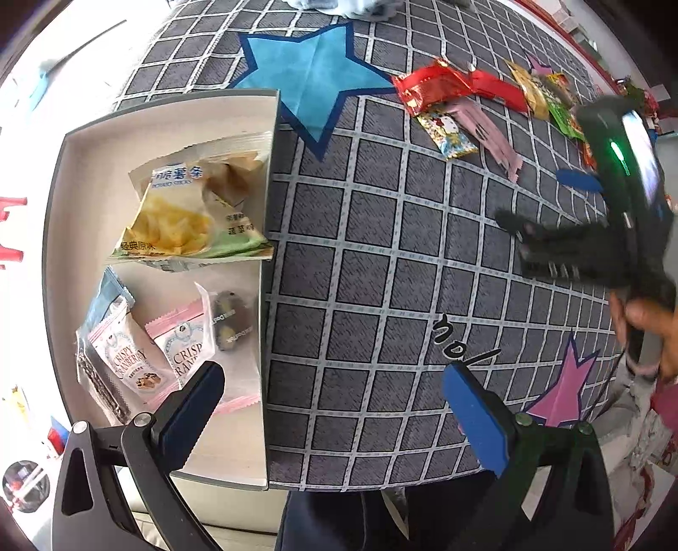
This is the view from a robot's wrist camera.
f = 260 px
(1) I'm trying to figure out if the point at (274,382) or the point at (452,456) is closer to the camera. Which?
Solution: the point at (274,382)
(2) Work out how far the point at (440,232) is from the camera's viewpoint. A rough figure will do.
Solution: 211 mm
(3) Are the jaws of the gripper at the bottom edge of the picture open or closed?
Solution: The jaws are open, with a wide gap between them.
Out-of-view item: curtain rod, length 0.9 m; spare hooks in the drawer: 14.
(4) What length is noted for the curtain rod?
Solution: The curtain rod's noted length is 0.9 m.
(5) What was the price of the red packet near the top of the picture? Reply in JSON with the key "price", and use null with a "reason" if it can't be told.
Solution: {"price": null, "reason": "The photo does not show what the packet cost."}
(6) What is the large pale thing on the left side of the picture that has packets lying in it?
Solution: It is a shallow, open white box.
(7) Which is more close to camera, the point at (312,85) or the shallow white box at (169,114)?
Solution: the shallow white box at (169,114)
